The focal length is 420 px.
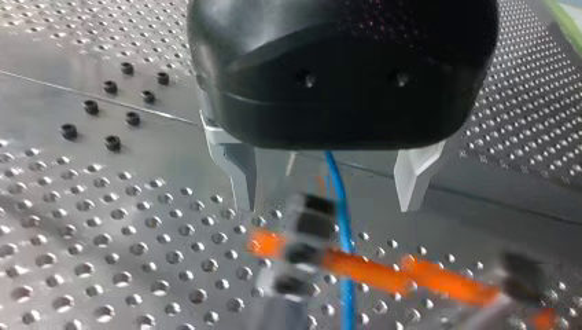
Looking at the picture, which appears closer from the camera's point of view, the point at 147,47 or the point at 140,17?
the point at 147,47

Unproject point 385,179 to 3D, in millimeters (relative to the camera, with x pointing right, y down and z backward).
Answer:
(70, 4, -324)

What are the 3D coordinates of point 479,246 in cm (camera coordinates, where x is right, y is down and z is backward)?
(13.0, 5.1, -29.3)

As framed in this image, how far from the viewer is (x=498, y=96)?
47.2 cm

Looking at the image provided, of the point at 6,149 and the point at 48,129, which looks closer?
the point at 6,149

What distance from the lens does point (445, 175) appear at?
0.34m

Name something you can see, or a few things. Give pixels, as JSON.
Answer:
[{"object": "blue cable", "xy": [335, 186]}]

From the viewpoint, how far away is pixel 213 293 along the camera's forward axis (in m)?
0.22

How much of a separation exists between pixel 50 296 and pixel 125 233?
50 mm

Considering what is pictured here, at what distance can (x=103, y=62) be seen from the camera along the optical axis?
1.154ft

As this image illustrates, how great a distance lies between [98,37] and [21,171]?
0.17 m

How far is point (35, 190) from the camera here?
0.25 meters

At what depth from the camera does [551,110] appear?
1.561ft

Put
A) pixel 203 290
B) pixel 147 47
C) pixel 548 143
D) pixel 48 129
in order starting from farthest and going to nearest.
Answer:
pixel 548 143, pixel 147 47, pixel 48 129, pixel 203 290

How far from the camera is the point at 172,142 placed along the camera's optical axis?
301 millimetres

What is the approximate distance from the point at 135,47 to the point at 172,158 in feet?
0.49

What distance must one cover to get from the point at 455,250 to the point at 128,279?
20.7cm

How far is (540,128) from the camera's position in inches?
17.31
